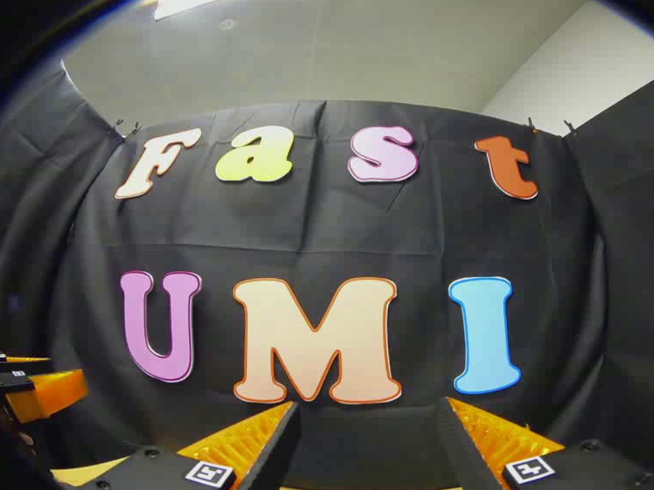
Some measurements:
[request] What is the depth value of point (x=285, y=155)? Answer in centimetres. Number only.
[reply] 76.1
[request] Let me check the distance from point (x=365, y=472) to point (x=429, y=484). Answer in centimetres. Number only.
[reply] 16.4
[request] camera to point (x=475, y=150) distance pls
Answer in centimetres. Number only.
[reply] 79.1
